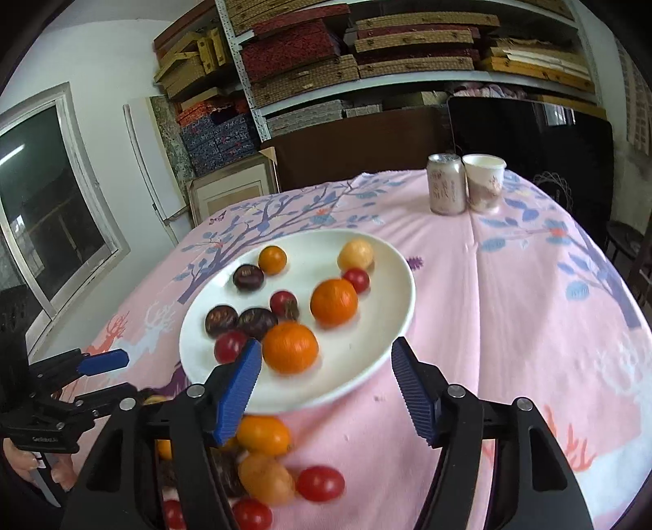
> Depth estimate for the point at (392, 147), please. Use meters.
1.003 m
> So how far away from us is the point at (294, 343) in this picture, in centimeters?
18.8 cm
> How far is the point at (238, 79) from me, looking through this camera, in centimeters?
120.7 cm
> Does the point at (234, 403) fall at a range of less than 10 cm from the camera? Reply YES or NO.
YES
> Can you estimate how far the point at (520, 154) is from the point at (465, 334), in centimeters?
106.5 cm
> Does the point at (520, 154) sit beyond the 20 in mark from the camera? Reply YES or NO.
YES
